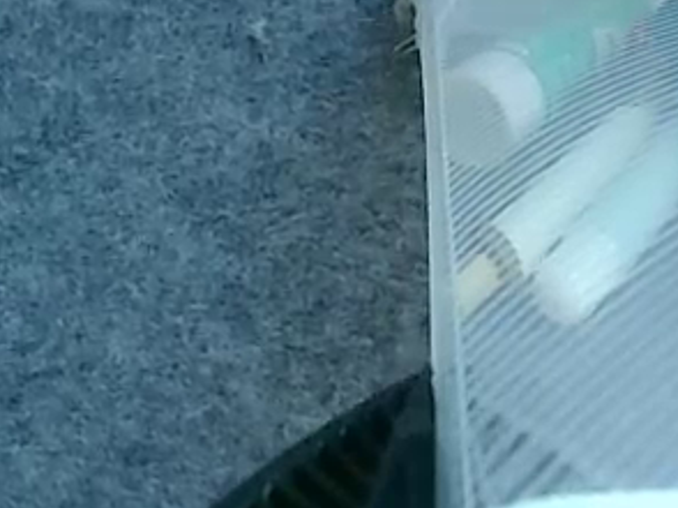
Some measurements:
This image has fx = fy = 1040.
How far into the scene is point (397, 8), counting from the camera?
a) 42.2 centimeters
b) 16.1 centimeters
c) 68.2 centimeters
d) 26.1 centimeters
d)
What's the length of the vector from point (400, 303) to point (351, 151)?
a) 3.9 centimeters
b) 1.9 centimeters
a)
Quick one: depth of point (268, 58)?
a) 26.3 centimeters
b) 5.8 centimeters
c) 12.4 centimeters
a)
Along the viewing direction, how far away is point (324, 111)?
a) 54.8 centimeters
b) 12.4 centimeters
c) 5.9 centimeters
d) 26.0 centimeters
d)
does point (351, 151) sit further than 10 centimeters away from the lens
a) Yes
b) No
a)
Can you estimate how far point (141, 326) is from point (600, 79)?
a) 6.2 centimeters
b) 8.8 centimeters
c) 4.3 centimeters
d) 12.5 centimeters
d)
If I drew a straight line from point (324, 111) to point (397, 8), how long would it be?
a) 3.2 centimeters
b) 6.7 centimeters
a)
